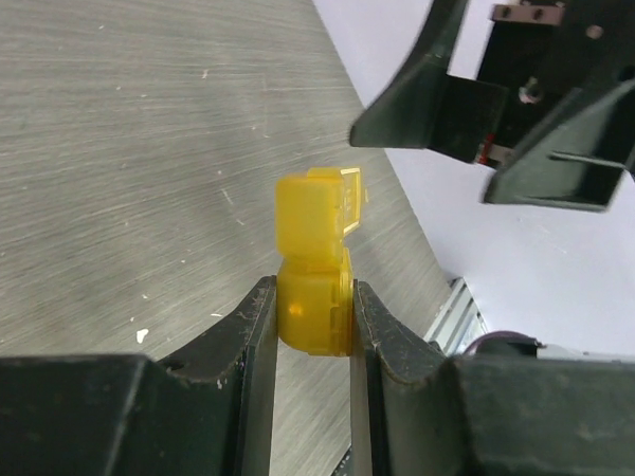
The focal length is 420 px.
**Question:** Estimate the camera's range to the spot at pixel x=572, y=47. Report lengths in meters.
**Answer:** It's about 0.215 m away.

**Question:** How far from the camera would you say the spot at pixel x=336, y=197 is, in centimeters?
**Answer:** Around 11.8 cm.

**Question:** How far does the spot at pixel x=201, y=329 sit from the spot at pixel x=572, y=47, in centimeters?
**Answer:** Roughly 29.9 cm in a straight line.

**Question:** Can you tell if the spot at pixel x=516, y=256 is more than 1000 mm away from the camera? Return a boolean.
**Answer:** False

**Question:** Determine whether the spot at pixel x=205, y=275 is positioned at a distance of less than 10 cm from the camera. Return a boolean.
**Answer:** False

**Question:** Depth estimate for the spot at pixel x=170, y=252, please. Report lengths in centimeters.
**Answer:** 32.2 cm or so.

